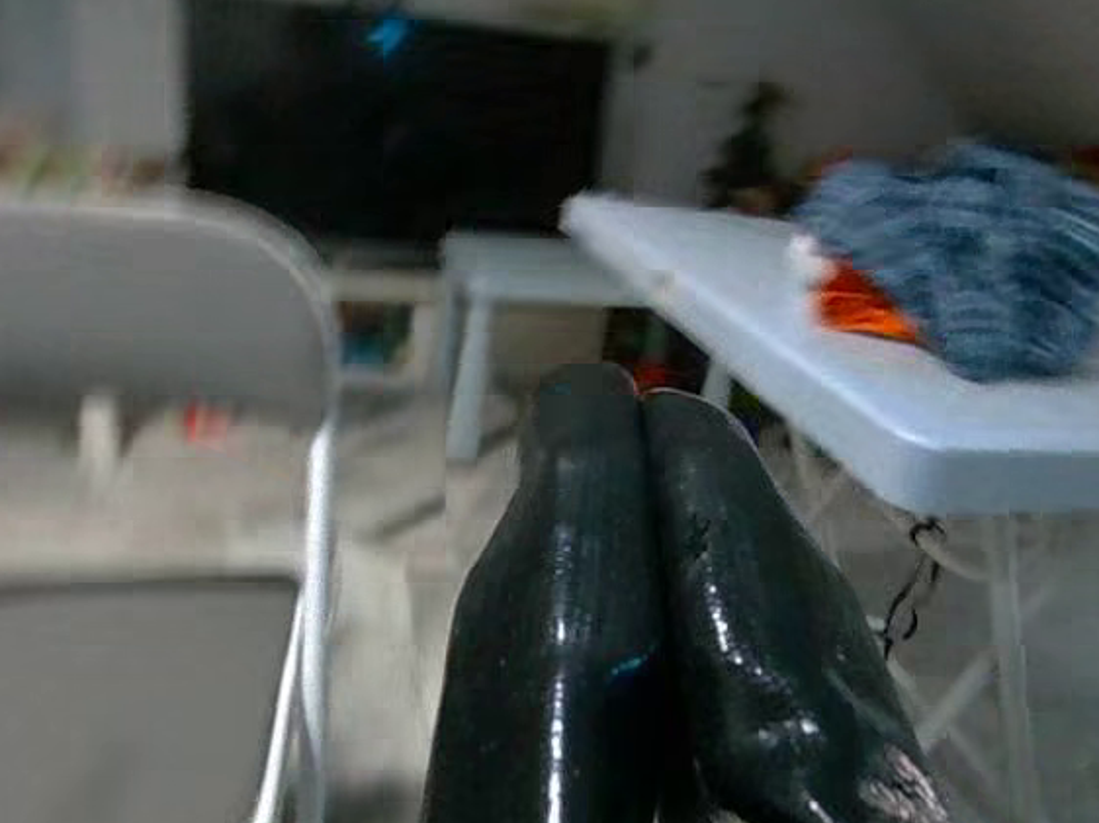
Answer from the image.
depth to the cloth seen at x=994, y=251:
22.8 in
the cloth seen at x=994, y=251 - width:
7.6 in
